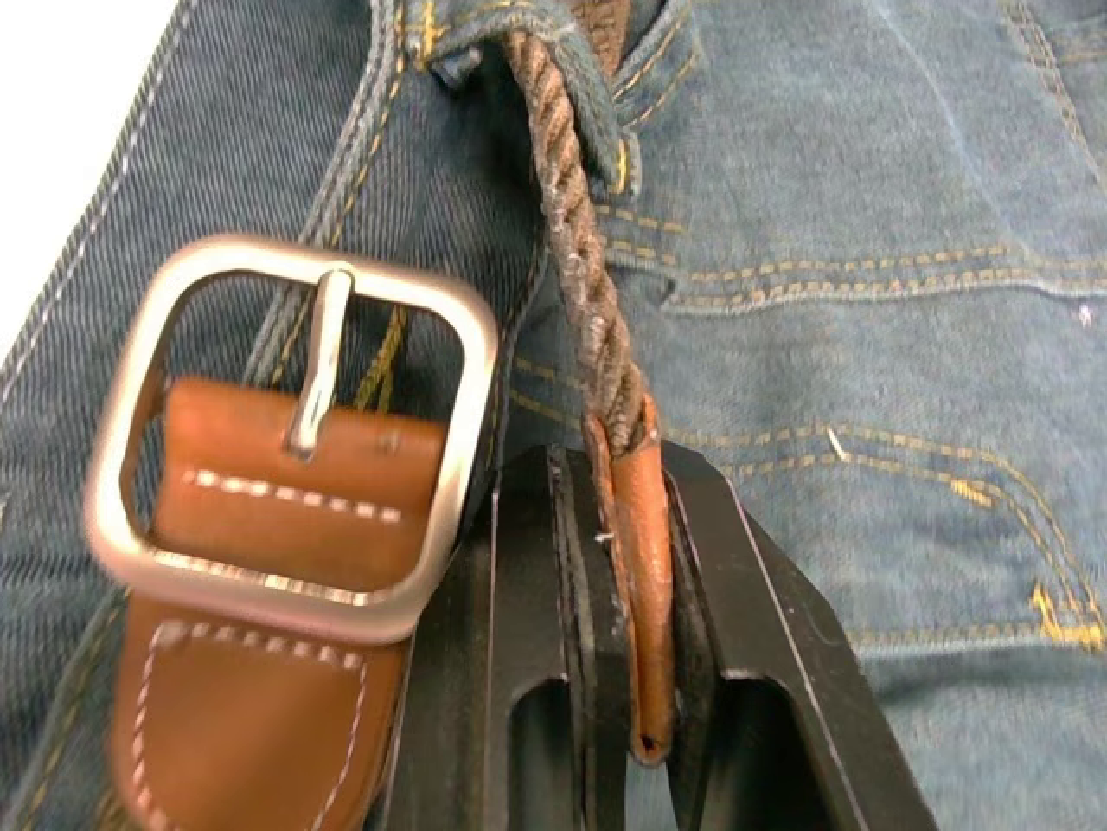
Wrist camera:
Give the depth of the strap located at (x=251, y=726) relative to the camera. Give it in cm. 8 centimetres.
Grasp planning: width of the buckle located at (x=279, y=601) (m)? It measures about 0.04 metres.
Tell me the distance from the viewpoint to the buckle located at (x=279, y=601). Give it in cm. I'd say 8 centimetres.
